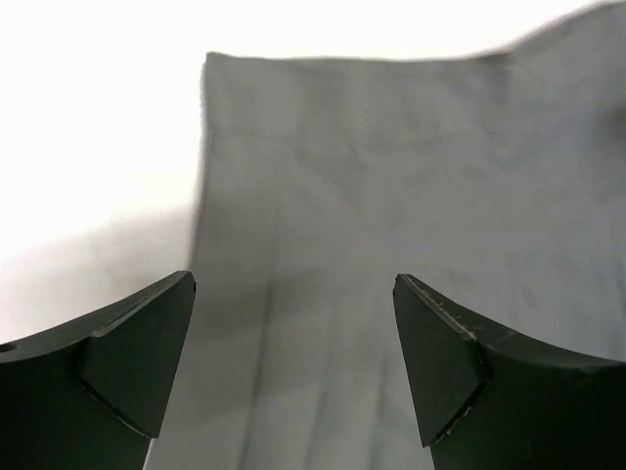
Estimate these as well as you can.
Q1. Who's closer to the camera, the surface at (59, 121) or the surface at (444, 313)?
A1. The surface at (444, 313)

Q2. i need the depth for the surface at (322, 123)
(in cm)
A2. 23.0 centimeters

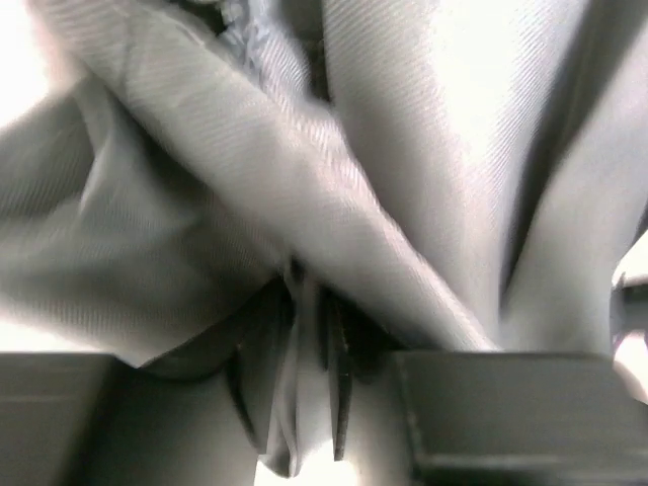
Q3. i need the depth for the surface at (349, 143)
(in cm)
A3. 10.8 centimeters

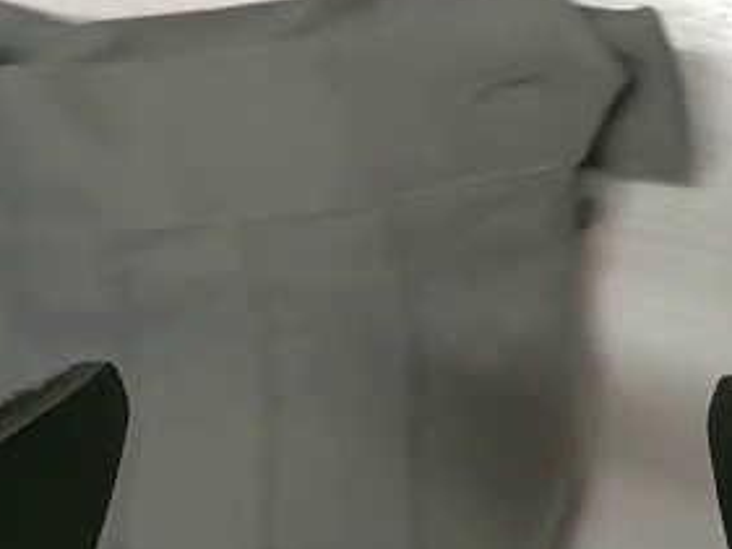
Q4. i need the depth for the surface at (152, 167)
(in cm)
A4. 26.0 centimeters

